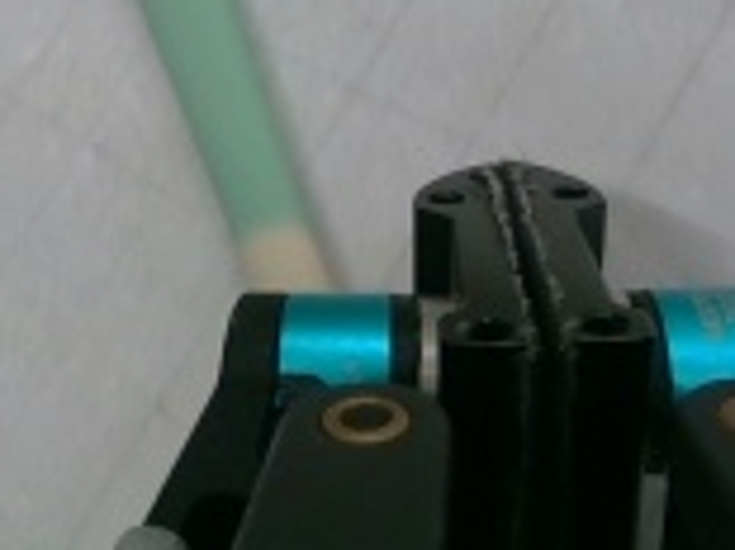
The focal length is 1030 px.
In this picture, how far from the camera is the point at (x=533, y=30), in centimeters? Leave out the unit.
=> 12.1
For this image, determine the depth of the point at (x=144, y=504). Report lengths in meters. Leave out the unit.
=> 0.125
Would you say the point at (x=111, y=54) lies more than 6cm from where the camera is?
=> Yes
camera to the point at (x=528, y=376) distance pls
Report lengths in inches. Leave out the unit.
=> 2.9
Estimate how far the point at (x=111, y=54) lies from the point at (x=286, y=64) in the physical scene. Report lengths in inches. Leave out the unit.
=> 1.3
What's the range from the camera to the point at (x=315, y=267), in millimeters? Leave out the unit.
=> 124
